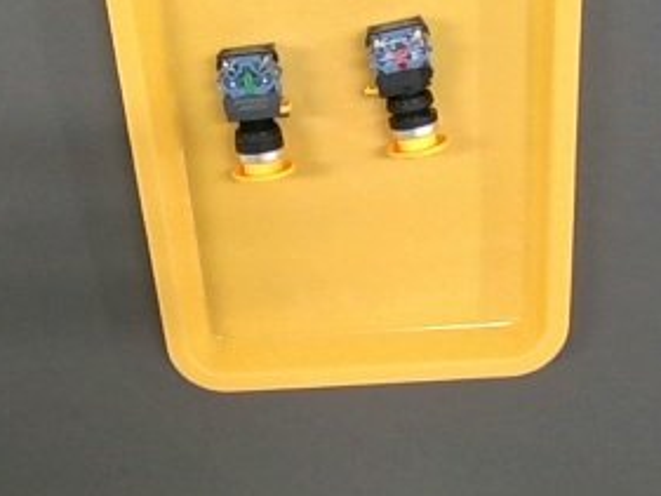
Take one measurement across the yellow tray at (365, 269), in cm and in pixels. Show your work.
Physical span ≈ 26.2 cm
Edges: (130, 128), (574, 100)
Apparent span = √((574 - 130)² + (128 - 100)²) = 445 px
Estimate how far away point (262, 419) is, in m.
0.662
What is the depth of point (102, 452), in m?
0.678
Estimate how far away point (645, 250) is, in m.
0.597
